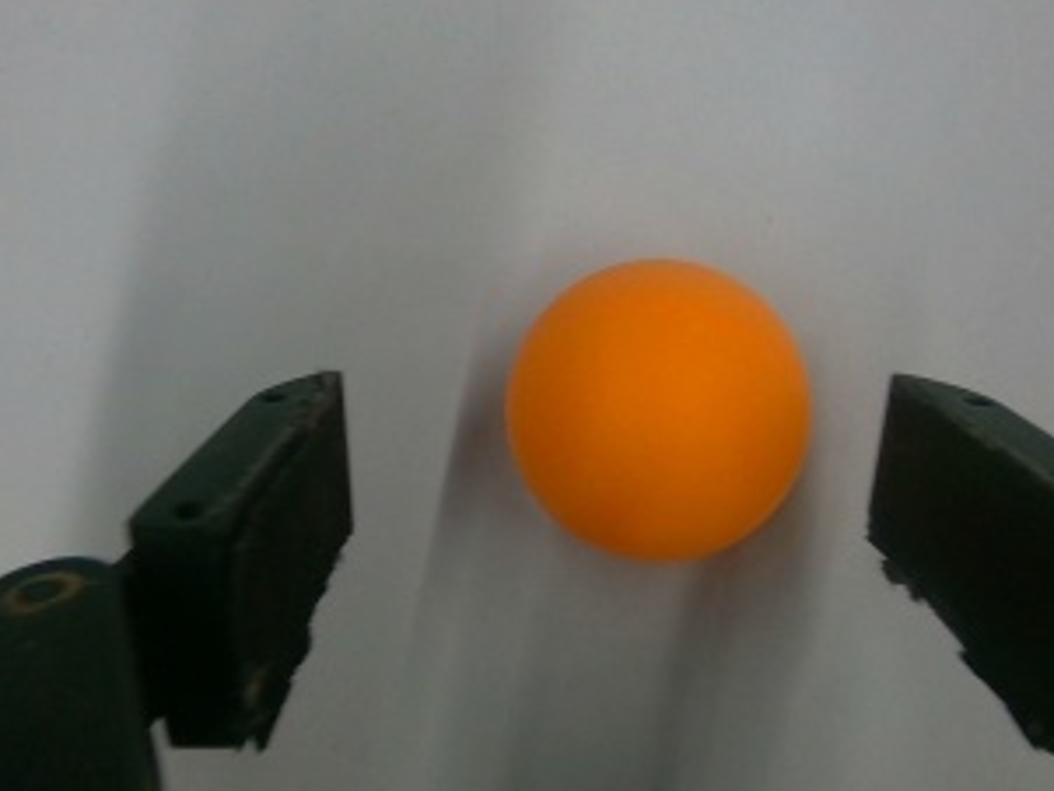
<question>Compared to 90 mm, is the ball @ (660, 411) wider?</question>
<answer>No</answer>
